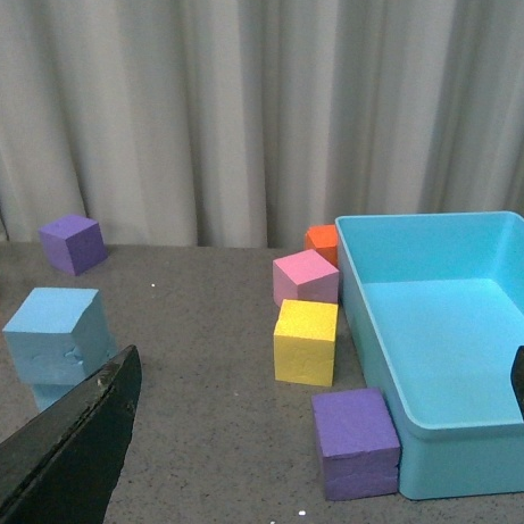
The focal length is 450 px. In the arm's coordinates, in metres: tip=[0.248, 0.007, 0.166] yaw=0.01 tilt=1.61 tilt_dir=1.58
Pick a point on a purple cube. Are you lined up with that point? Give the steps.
Purple cube: pixel (357, 442)
Where the gripper would land if lowered vertically: below the picture
Gap right in the picture ≈ 0.044 m
Gap up in the picture ≈ 0.156 m
Picture right, in the arm's axes = (cos(yaw), sin(yaw)) = (cos(0.01), sin(0.01)) = (1.000, 0.010)
Picture up, in the arm's axes = (-sin(yaw), cos(yaw)) = (-0.010, 1.000)
Move = gap right × picture right + gap up × picture up = 0.044 × (1.000, 0.010) + 0.156 × (-0.010, 1.000) = (0.042, 0.156) m
Goal = tip + move = (0.248, 0.007) + (0.042, 0.156) = (0.290, 0.163) m
Length of the move = √(0.042² + 0.156²) = 0.162 m
Lined up (within 0.02 m)? 0.162 ≥ 0.02, so no
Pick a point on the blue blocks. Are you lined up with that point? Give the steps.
Blue blocks: pixel (58, 342)
Where the gripper would land if lowered vertically: below the picture
Gap right in the picture ≈ -0.196 m
Gap up in the picture ≈ 0.215 m
Picture right, in the arm's axes = (cos(yaw), sin(yaw)) = (cos(0.01), sin(0.01)) = (1.000, 0.010)
Picture up, in the arm's axes = (-sin(yaw), cos(yaw)) = (-0.010, 1.000)
Move = gap right × picture right + gap up × picture up = -0.196 × (1.000, 0.010) + 0.215 × (-0.010, 1.000) = (-0.198, 0.213) m
Goal = tip + move = (0.248, 0.007) + (-0.198, 0.213) = (0.050, 0.220) m
Length of the move = √((-0.198)² + 0.213²) = 0.291 m
Lined up (within 0.02 m)? 0.291 ≥ 0.02, so no
